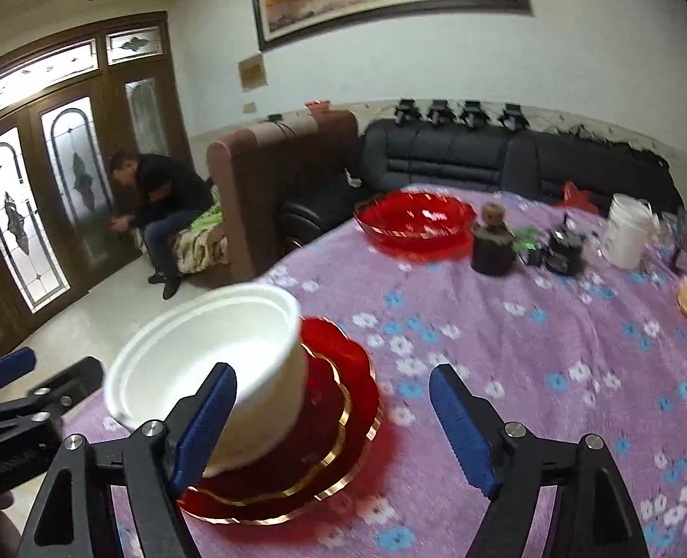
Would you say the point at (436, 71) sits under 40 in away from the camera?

nope

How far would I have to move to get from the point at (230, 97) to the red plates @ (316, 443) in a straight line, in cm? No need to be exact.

287 cm

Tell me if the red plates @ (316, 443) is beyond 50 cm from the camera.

nope

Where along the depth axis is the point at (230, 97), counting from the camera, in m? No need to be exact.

2.24 m

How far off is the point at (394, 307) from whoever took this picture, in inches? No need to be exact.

14 in

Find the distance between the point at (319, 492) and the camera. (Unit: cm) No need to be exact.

15 cm

